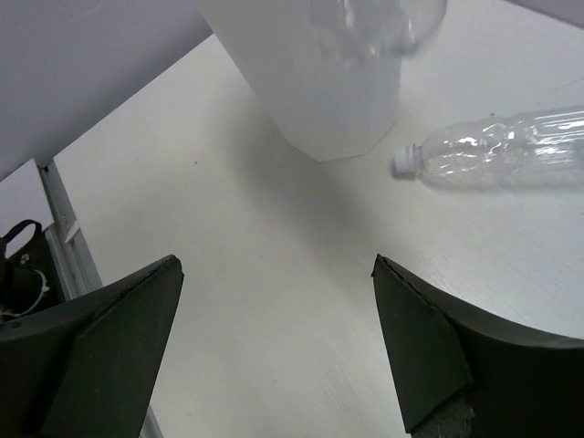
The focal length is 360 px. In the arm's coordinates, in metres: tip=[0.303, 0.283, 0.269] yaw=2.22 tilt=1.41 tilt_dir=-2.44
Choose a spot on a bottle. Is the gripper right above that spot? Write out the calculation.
Bottle: pixel (527, 150)
Going straight down, the gripper lands at: (354, 358)
Gap right in the picture ~ 0.211 m
Gap up in the picture ~ 0.209 m
Picture right, in the arm's axes = (cos(yaw), sin(yaw)) = (cos(2.22), sin(2.22)) = (-0.605, 0.797)
Picture up, in the arm's axes = (-sin(yaw), cos(yaw)) = (-0.797, -0.605)
Move = gap right * picture right + gap up * picture up = 0.211 * (-0.605, 0.797) + 0.209 * (-0.797, -0.605) = (-0.294, 0.042) m
New position = tip + move = (0.303, 0.283) + (-0.294, 0.042) = (0.009, 0.325) m
Distance to move = sqrt((-0.294)**2 + 0.042**2) = 0.297 m
Lined up (within 0.02 m)? 0.297 >= 0.02, so no
